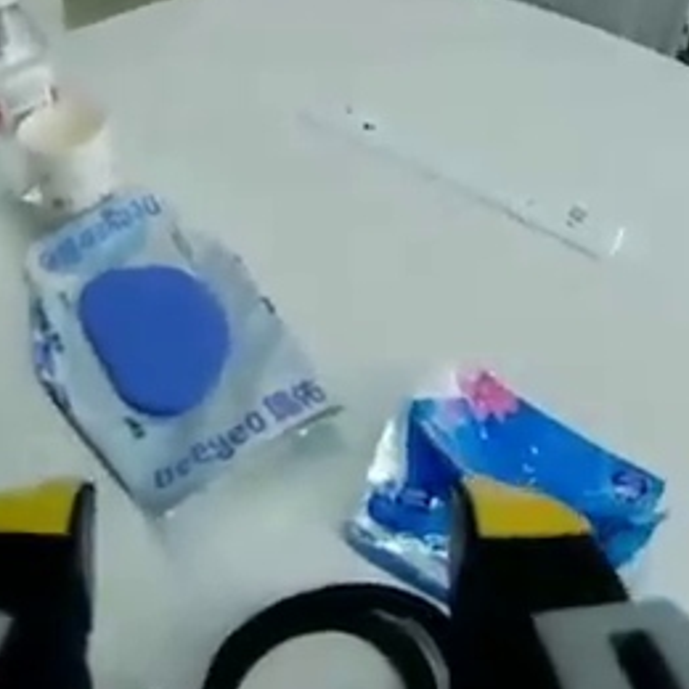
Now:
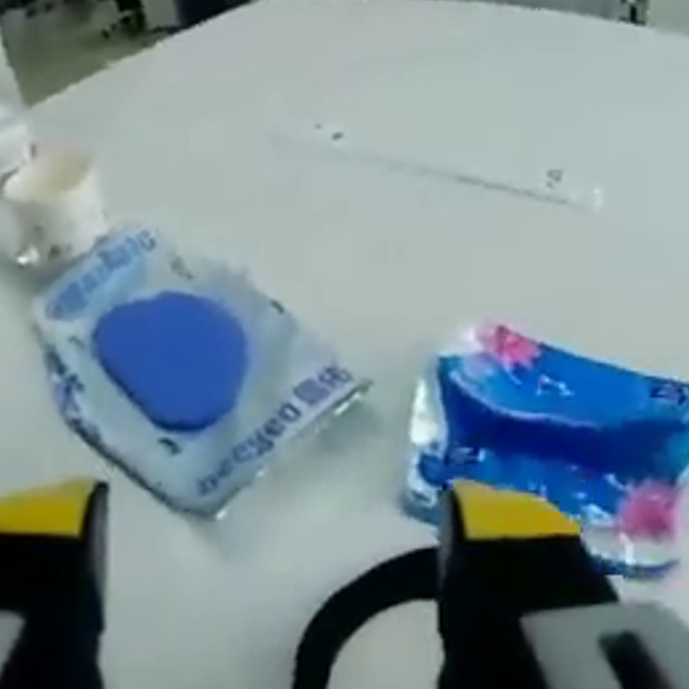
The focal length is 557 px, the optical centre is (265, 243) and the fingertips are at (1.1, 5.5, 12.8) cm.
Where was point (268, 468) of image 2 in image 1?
[225, 476]
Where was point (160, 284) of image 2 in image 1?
[156, 255]
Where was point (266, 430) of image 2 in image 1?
[229, 436]
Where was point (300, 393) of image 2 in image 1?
[271, 404]
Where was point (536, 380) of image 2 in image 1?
[504, 439]
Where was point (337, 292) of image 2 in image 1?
[334, 297]
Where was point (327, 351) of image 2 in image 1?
[306, 363]
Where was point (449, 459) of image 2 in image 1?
[400, 501]
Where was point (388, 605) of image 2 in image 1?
[306, 631]
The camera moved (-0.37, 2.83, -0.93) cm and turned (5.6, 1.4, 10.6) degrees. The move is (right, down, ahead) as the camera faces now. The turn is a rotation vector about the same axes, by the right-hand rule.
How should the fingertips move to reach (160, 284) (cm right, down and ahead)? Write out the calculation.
In image 1: (156, 255)
Lens distortion: small
Without the rotation = (156, 255) rotated by (-5.6, -1.4, -10.6) degrees = (150, 331)
Disparity in y = 331 - 284 = 47 px
Pixels from centre = 331 - 243 = 88 px
Depth = (focal length * move down - pixels from centre * move ahead) / disparity = (557 * 2.83 - 88 * (-0.93)) / 47 = (1576.31 - (-81.84)) / 47 = 1658.15 / 47 = 35.3 cm
Right of the camera = (x - centre x) * depth / focal length = (160 - 265) * 35.3 / 557 = -6.7 cm
Down from the camera = (y - centre y) * depth / focal length = (284 - 243) * 35.3 / 557 = 2.6 cm
Offset = (right, down, depth) - fingertips = (-6.7, 2.6, 35.3) - (1.1, 5.5, 12.8) = (-7.8, -2.9, 22.5) cm
Between the fingers? no
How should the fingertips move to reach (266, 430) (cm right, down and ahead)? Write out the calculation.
In image 1: (229, 436)
Lens distortion: small
Without the rotation = (229, 436) rotated by (-5.6, -1.4, -10.6) degrees = (256, 504)
Disparity in y = 504 - 430 = 74 px
Pixels from centre = 504 - 243 = 261 px
Depth = (focal length * move down - pixels from centre * move ahead) / disparity = (557 * 2.83 - 261 * (-0.93)) / 74 = (1576.31 - (-242.73)) / 74 = 1819.04 / 74 = 24.6 cm
Right of the camera ≈ 0.0 cm
Down from the camera ≈ 8.6 cm
Offset = (right, down, depth) - fingertips = (0.0, 8.6, 24.6) - (1.1, 5.5, 12.8) = (-1.1, 3.1, 11.8) cm
Between the fingers? no
